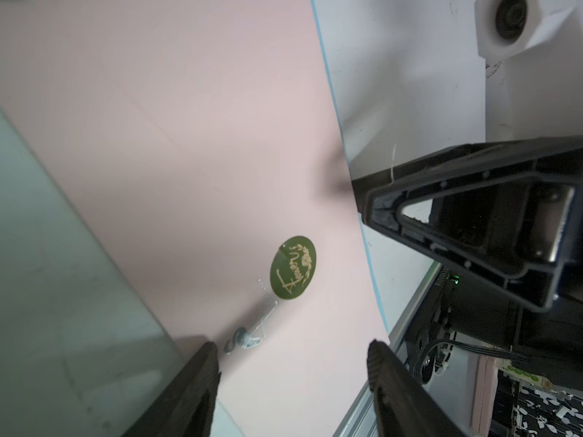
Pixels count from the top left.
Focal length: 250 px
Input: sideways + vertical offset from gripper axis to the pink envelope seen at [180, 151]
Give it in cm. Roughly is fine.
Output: Left 4 cm, up 7 cm.
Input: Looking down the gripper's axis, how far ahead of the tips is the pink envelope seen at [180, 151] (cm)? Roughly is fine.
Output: About 2 cm.
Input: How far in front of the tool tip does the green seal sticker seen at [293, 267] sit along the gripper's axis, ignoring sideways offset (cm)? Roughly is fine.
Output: About 4 cm.
